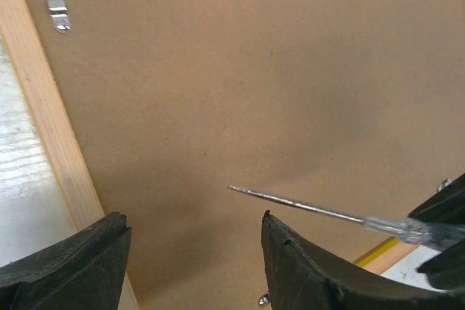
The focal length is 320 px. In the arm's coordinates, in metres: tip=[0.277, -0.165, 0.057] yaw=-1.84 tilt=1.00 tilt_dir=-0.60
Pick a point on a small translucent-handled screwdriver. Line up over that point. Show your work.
Small translucent-handled screwdriver: at (437, 235)
Going straight down, the gripper lands at: (163, 215)
Error right in the image: about 0.068 m
Error up in the image: about -0.003 m
Image right, in the arm's axes = (cos(yaw), sin(yaw)) = (cos(-1.84), sin(-1.84)) = (-0.266, -0.964)
Image up, in the arm's axes = (-sin(yaw), cos(yaw)) = (0.964, -0.266)
Move = error right * image right + error up * image up = 0.068 * (-0.266, -0.964) + (-0.003) * (0.964, -0.266) = (-0.021, -0.065) m
Goal = tip + move = (0.277, -0.165) + (-0.021, -0.065) = (0.256, -0.230) m
Distance to move = sqrt((-0.021)^2 + (-0.065)^2) = 0.068 m
Lined up already (within 0.02 m)? 0.068 >= 0.02, so no
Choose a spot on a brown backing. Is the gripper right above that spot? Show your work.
Brown backing: at (312, 101)
Going straight down, the gripper lands at: (163, 215)
Error right in the image: about 0.111 m
Error up in the image: about 0.082 m
Image right, in the arm's axes = (cos(yaw), sin(yaw)) = (cos(-1.84), sin(-1.84)) = (-0.266, -0.964)
Image up, in the arm's axes = (-sin(yaw), cos(yaw)) = (0.964, -0.266)
Move = error right * image right + error up * image up = 0.111 * (-0.266, -0.964) + 0.082 * (0.964, -0.266) = (0.050, -0.129) m
Goal = tip + move = (0.277, -0.165) + (0.050, -0.129) = (0.327, -0.294) m
Distance to move = sqrt(0.050^2 + (-0.129)^2) = 0.138 m
Lined up (within 0.02 m)? 0.138 >= 0.02, so no
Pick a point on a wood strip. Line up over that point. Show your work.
Wood strip: at (48, 113)
Going straight down, the gripper lands at: (163, 215)
Error right in the image: about -0.062 m
Error up in the image: about 0.050 m
Image right, in the arm's axes = (cos(yaw), sin(yaw)) = (cos(-1.84), sin(-1.84)) = (-0.266, -0.964)
Image up, in the arm's axes = (-sin(yaw), cos(yaw)) = (0.964, -0.266)
Move = error right * image right + error up * image up = -0.062 * (-0.266, -0.964) + 0.050 * (0.964, -0.266) = (0.065, 0.046) m
Goal = tip + move = (0.277, -0.165) + (0.065, 0.046) = (0.342, -0.119) m
Distance to move = sqrt(0.065^2 + 0.046^2) = 0.080 m
Lined up already (within 0.02 m)? 0.080 >= 0.02, so no
